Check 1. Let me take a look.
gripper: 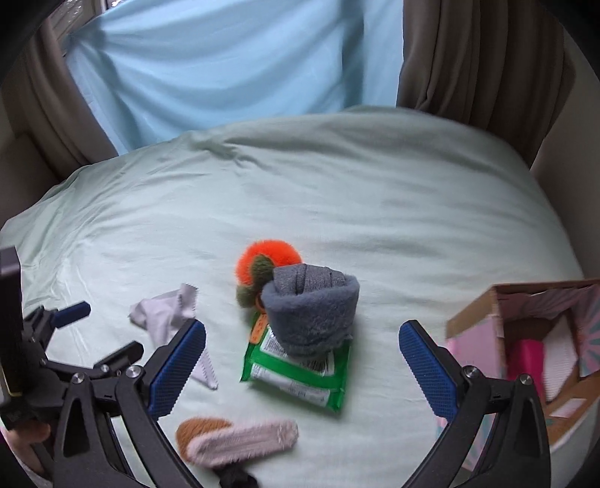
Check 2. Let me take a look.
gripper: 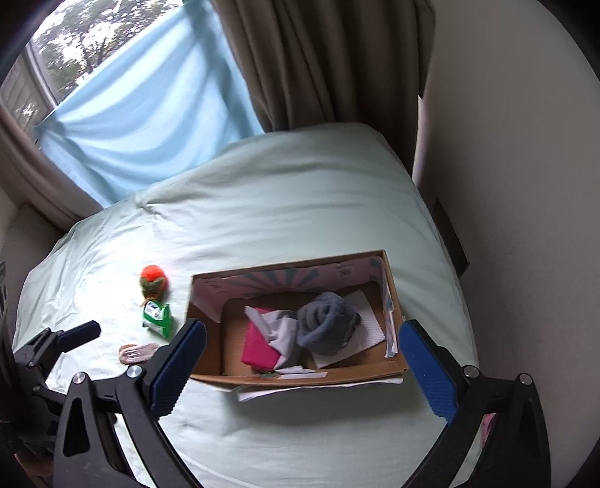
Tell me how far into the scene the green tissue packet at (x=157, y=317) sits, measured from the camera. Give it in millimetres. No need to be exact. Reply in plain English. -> The green tissue packet at (x=157, y=317) sits about 417 mm away.
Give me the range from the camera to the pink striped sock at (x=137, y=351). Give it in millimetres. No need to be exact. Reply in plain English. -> The pink striped sock at (x=137, y=351) sits about 395 mm away.
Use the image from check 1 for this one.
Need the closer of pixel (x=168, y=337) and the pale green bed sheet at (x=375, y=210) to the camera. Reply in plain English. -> Pixel (x=168, y=337) is closer.
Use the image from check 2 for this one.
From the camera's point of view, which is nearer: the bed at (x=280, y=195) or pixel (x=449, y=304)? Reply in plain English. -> Pixel (x=449, y=304) is closer.
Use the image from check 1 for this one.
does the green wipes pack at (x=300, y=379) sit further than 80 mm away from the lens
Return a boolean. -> true
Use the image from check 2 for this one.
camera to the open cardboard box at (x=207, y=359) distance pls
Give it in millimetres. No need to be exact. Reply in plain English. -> I'd estimate 338 mm.
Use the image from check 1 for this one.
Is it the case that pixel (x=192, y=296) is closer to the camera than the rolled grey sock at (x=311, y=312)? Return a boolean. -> false
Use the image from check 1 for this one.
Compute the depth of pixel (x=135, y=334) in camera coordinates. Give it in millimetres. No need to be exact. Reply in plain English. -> I'd estimate 247 mm.
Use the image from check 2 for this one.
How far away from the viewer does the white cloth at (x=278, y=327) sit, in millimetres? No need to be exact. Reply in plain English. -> Estimated at 342 mm.
